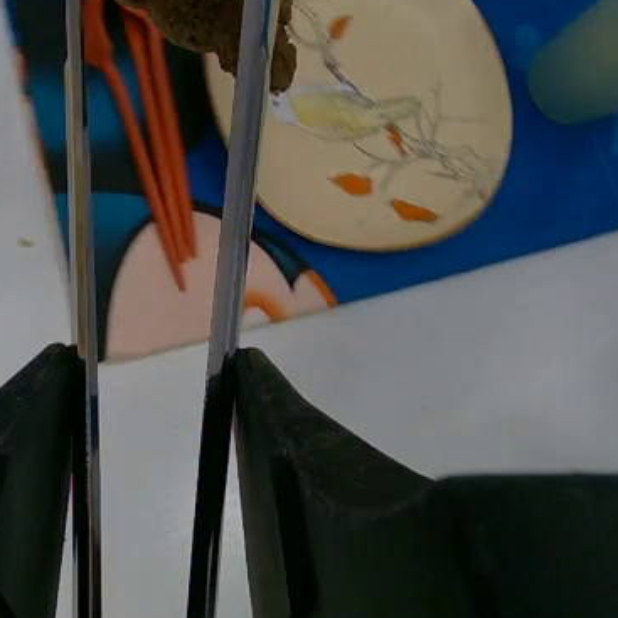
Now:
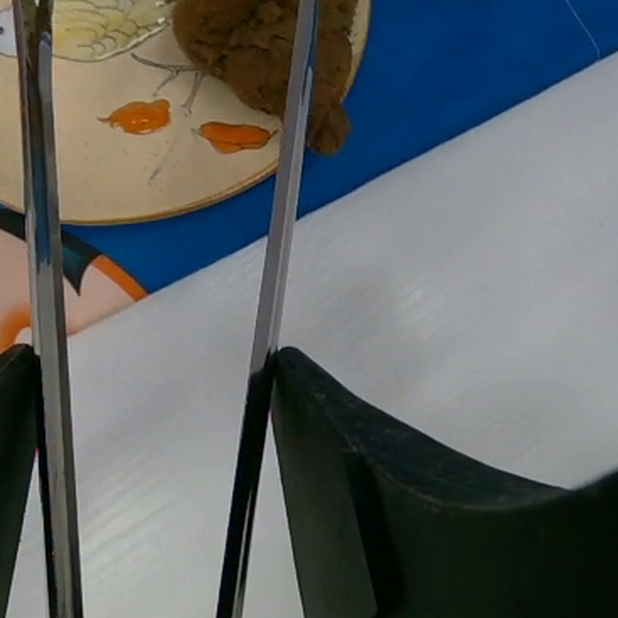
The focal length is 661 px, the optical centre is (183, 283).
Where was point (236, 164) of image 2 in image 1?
[411, 229]
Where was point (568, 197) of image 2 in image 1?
[601, 311]
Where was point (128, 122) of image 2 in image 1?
[346, 185]
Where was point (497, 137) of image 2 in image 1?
[562, 259]
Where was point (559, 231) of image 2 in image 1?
[594, 333]
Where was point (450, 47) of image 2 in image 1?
[542, 194]
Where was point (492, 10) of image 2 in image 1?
[568, 178]
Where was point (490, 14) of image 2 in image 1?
[567, 179]
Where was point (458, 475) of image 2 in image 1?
on the gripper
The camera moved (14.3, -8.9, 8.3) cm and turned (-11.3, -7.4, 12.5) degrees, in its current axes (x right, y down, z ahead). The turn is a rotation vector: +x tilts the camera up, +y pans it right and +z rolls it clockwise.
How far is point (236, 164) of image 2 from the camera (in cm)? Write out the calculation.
In image 1: (411, 229)
Lens distortion: small
Without the rotation = (411, 229) rotated by (11.3, 7.4, -12.5) degrees = (490, 24)
Shift in x = 490 - 236 = 254 px
Pixels from centre = 490 - 183 = 307 px
Depth = (focal length × move right - pixels from centre × move ahead) / shift = (661 × 14.3 - 307 × 8.3) / 254 = (9452.3 - 2548.1) / 254 = 6904.2 / 254 = 27.2 cm
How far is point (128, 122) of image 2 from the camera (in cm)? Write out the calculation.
In image 1: (346, 185)
Lens distortion: small
Without the rotation = (346, 185) rotated by (11.3, 7.4, -12.5) degrees = (409, -7)
Shift in x = 409 - 128 = 281 px
Pixels from centre = 409 - 183 = 226 px
Depth = (focal length × move right - pixels from centre × move ahead) / shift = (661 × 14.3 - 226 × 8.3) / 281 = (9452.3 - 1875.8) / 281 = 7576.5 / 281 = 27.0 cm
